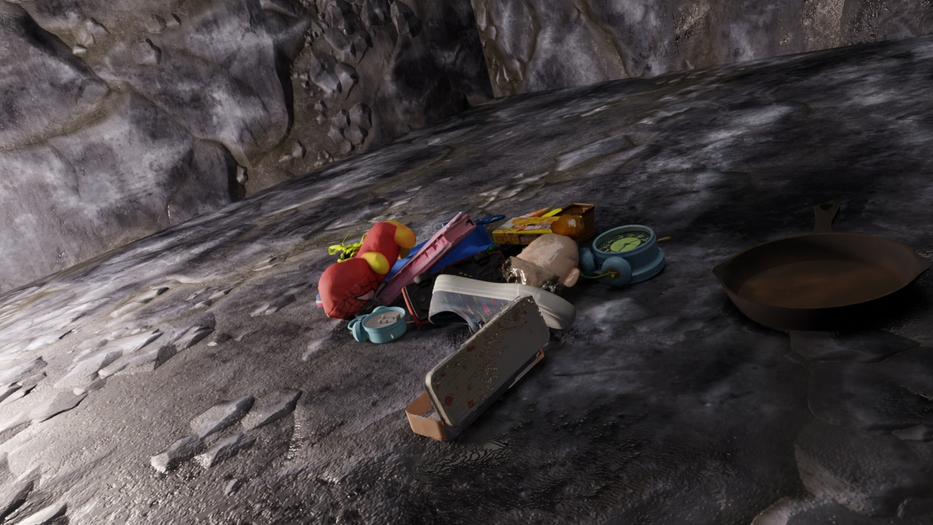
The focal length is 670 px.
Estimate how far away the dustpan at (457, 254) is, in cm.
134.1
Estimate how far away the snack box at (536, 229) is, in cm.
120.5
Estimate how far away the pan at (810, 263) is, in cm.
91.6
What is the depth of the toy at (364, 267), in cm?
124.1
